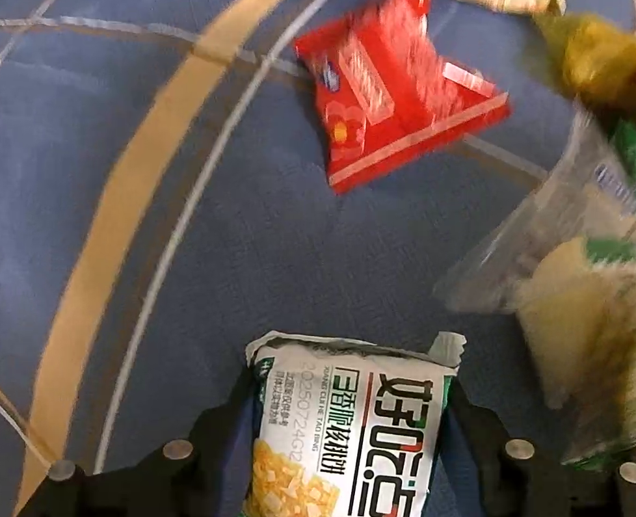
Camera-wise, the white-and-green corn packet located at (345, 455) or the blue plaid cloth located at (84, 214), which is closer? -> white-and-green corn packet
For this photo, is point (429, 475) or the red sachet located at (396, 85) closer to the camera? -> point (429, 475)
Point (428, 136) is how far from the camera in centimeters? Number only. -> 13.4
